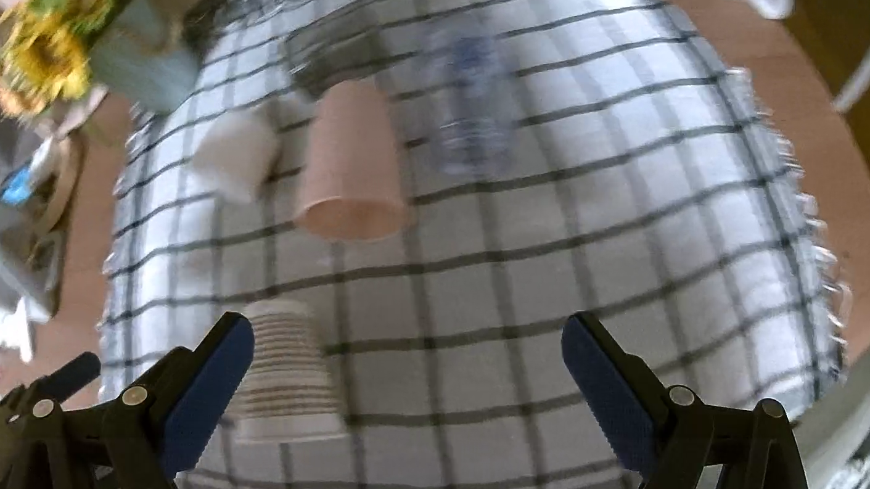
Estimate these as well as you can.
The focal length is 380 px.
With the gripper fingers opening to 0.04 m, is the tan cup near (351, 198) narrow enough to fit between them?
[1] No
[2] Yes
1
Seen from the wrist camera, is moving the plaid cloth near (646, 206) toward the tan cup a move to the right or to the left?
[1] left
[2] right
1
